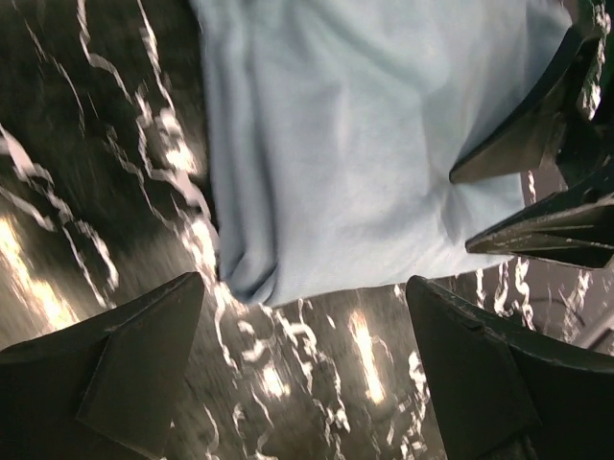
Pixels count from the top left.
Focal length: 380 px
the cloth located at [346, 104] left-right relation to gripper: Right
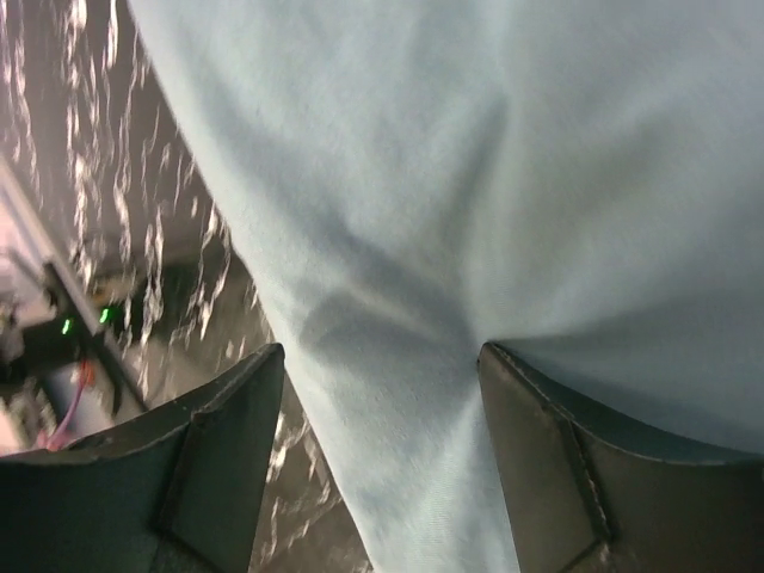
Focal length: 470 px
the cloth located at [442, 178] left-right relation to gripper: Right
